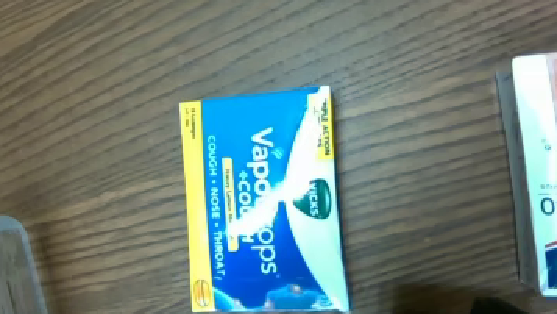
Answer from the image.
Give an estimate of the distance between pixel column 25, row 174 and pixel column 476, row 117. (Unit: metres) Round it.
0.27
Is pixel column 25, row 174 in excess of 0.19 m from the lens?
Yes
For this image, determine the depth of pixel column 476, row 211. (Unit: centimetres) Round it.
28
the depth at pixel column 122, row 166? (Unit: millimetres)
305
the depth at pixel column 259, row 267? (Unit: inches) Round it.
10
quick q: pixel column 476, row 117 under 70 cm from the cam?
Yes
